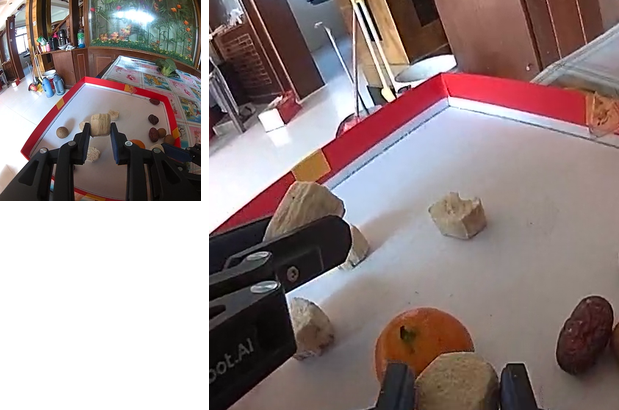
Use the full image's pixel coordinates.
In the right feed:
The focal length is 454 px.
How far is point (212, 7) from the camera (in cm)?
358.2
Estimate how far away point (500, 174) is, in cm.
25.4
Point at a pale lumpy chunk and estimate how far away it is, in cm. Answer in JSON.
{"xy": [458, 398], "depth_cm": 11.4}
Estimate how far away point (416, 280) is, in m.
0.210
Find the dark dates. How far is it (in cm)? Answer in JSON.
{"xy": [584, 336], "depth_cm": 14.8}
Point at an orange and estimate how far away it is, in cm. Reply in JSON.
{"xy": [421, 343], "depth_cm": 14.4}
